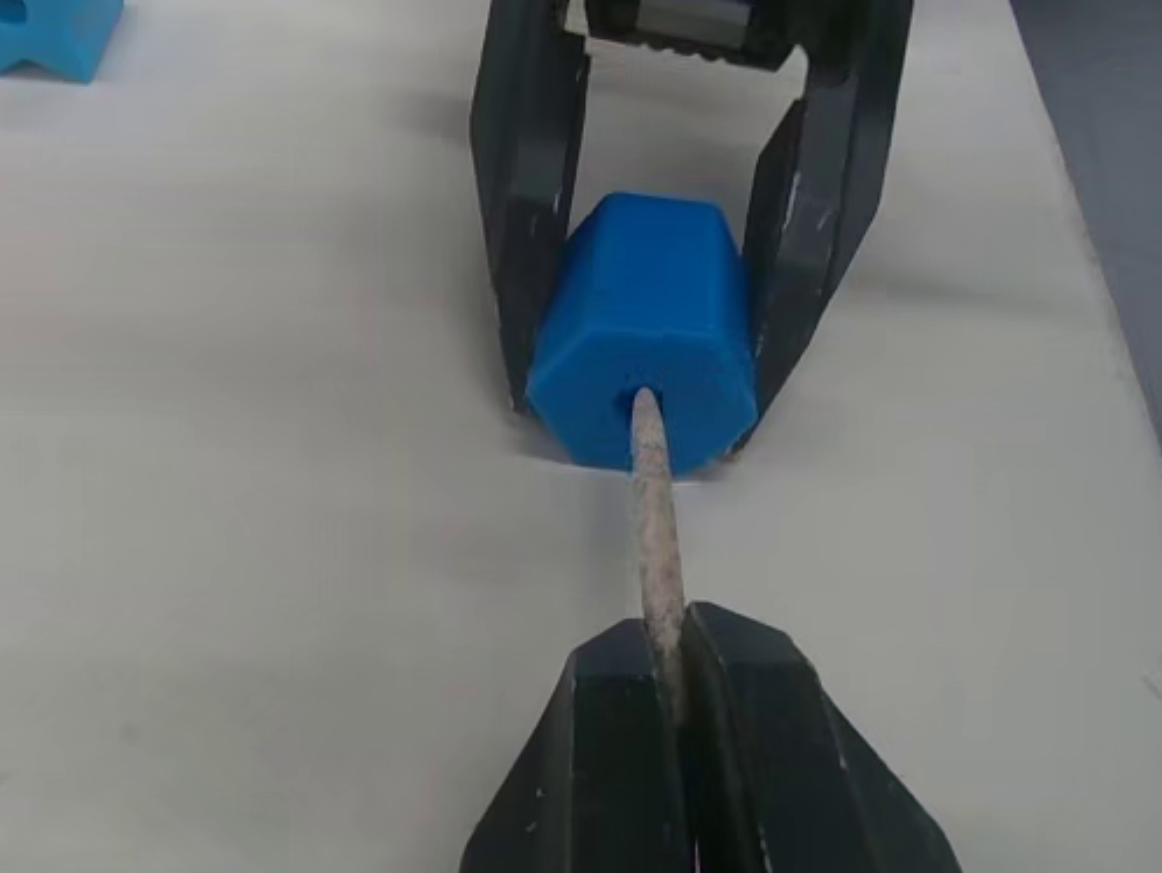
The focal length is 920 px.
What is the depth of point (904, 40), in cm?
13.6
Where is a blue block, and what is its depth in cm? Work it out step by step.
Position in the image: (647, 309)
Endpoints: (543, 326), (748, 340)
Span in pixels = sqrt((748 - 543)^2 + (340 - 326)^2) = 205 px
Actual span ≈ 2.9 cm
Depth = focal length * actual span / span in pixels = 920 * 2.9 / 205 = 13.0 cm
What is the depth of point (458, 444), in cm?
14.1
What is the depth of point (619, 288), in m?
0.126
